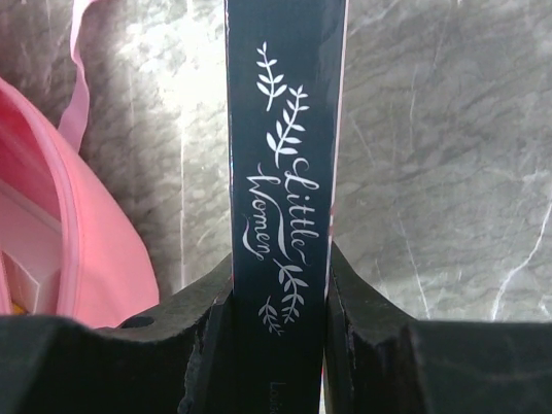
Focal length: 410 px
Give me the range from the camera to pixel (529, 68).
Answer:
202 mm.
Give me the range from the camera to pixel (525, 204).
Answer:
222 mm.
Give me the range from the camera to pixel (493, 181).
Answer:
224 mm.
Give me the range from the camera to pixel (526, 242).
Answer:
228 mm.
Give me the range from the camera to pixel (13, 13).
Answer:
287 mm.
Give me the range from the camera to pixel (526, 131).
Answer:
211 mm.
